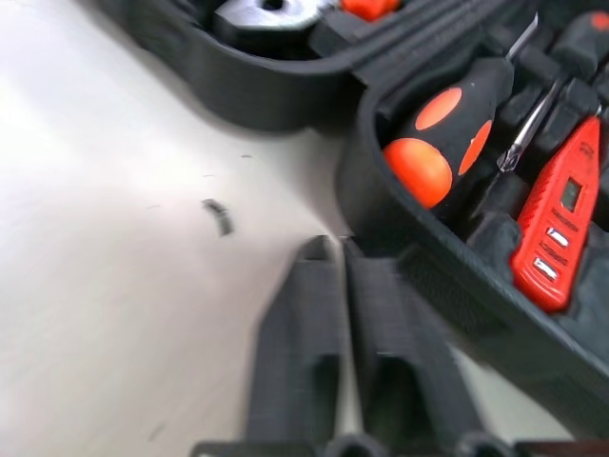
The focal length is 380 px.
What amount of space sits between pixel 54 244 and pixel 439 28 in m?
0.129

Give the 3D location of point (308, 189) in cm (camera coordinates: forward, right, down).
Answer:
(11.5, 0.1, -1.3)

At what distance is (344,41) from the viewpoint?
10.6 centimetres

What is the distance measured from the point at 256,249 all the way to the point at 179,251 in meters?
0.020

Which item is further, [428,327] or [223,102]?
[223,102]

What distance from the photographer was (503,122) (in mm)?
126

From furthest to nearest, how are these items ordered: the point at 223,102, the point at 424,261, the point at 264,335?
1. the point at 223,102
2. the point at 424,261
3. the point at 264,335

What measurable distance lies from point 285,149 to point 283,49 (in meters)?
0.029

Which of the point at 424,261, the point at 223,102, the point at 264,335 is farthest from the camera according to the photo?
the point at 223,102

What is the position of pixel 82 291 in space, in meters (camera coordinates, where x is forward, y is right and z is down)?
(0.085, -0.051, 0.014)

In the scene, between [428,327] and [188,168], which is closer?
[428,327]

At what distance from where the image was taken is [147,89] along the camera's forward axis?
0.113m

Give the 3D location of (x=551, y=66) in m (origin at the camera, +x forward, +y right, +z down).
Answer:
(0.146, 0.097, -0.065)

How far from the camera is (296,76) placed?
3.86 inches

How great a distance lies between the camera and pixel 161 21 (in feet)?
0.336

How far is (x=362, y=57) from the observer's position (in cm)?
10.4

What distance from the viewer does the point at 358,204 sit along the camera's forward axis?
98 mm

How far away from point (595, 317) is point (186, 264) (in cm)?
9.8

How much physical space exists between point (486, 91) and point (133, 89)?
0.349 ft

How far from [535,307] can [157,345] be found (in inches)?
3.32

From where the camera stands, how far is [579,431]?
0.326 feet

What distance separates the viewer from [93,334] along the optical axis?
82 mm

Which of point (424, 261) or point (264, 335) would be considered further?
point (424, 261)
